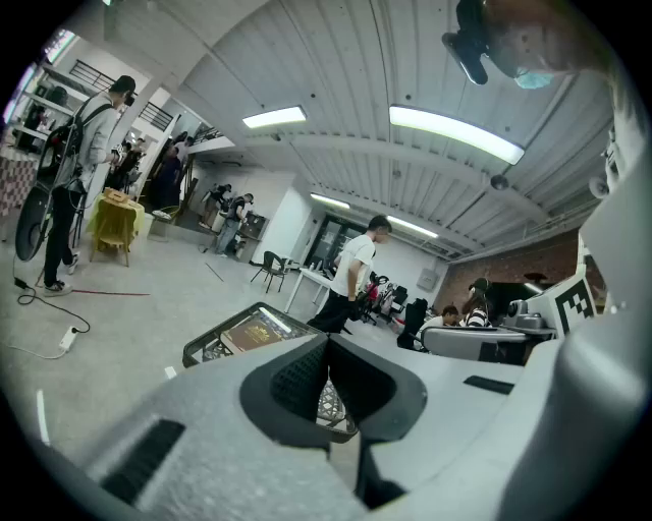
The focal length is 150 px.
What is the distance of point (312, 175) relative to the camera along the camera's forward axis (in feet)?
12.562

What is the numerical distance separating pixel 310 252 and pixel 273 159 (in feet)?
10.071

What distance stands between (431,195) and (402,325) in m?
3.115

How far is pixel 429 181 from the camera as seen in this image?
6.920 ft

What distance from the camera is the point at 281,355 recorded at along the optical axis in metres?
0.070

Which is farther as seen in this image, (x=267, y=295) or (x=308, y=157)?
(x=308, y=157)

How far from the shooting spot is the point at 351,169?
9.467ft

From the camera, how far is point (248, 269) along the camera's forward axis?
3.414 m

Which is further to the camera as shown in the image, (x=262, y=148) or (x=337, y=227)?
(x=337, y=227)

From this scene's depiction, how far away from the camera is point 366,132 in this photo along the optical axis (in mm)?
1797

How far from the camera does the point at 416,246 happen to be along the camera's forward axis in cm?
463.0

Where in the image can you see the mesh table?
(208, 345)

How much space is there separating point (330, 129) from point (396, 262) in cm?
415.5

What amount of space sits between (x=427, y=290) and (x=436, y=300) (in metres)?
0.440

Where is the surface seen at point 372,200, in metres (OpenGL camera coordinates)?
(1.274, 1.551, -3.868)

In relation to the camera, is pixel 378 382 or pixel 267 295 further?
pixel 267 295

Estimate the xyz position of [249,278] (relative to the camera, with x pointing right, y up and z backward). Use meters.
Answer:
(-1.549, -0.405, -2.933)

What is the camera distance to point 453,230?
10.057ft
